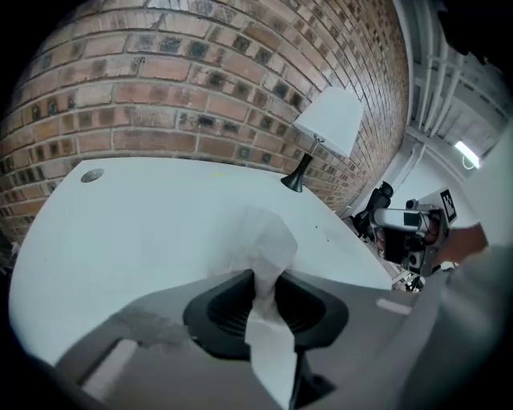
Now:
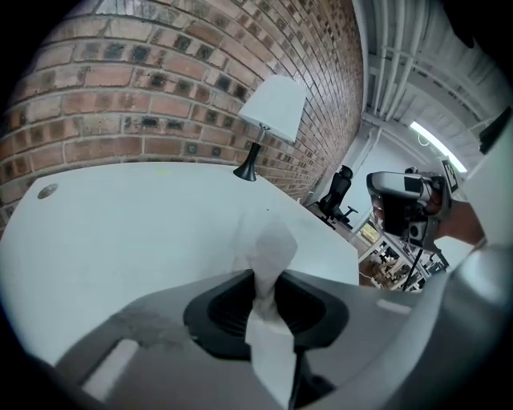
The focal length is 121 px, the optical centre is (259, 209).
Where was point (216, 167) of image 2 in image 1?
[263, 173]
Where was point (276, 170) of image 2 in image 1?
[318, 180]
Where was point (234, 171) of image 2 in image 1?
[281, 180]
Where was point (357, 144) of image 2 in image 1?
[400, 160]
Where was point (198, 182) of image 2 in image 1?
[251, 189]
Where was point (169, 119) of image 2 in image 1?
[225, 121]
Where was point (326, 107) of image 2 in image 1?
[374, 120]
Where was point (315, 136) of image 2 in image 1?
[360, 149]
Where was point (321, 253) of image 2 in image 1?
[362, 279]
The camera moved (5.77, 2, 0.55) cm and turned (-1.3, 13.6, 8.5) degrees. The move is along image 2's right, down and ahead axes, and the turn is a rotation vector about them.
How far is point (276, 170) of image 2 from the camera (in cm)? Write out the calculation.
Match in image 1: (318, 180)
Lens distortion: small
With the camera's turn undone = (318, 180) rotated by (1.3, -13.6, -8.5) degrees = (281, 174)
Disparity in x = 281 - 276 = 5 px, too small to triangulate
Depth ≈ 82.0 cm
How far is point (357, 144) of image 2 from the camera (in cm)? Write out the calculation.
Match in image 1: (400, 160)
Lens distortion: too large to triangulate
Depth ≈ 213.6 cm
